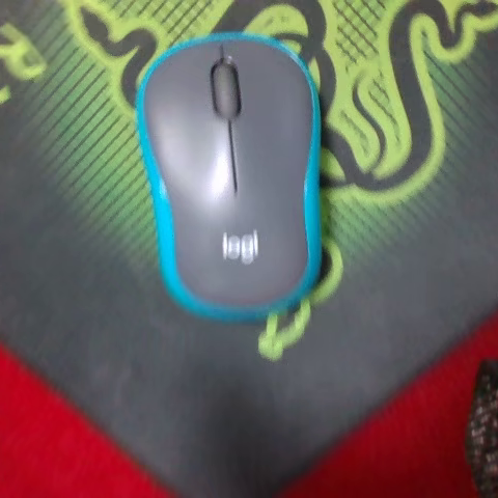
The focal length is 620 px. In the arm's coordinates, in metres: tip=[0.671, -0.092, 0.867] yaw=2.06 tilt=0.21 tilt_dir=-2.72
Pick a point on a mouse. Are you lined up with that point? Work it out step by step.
Mouse: pixel (229, 111)
Spot straight below the gripper: (213, 297)
Gap right in the picture ≈ 0.006 m
Gap up in the picture ≈ 0.059 m
Picture right, in the arm's axes = (cos(yaw), sin(yaw)) = (cos(2.06), sin(2.06)) = (-0.470, 0.883)
Picture up, in the arm's axes = (-sin(yaw), cos(yaw)) = (-0.883, -0.470)
Move = gap right × picture right + gap up × picture up = 0.006 × (-0.470, 0.883) + 0.059 × (-0.883, -0.470) = (-0.055, -0.022) m
Target = tip + move = (0.671, -0.092) + (-0.055, -0.022) = (0.616, -0.114) m
Length of the move = √((-0.055)² + (-0.022)²) = 0.059 m
Lined up (within 0.02 m)? 0.059 ≥ 0.02, so no
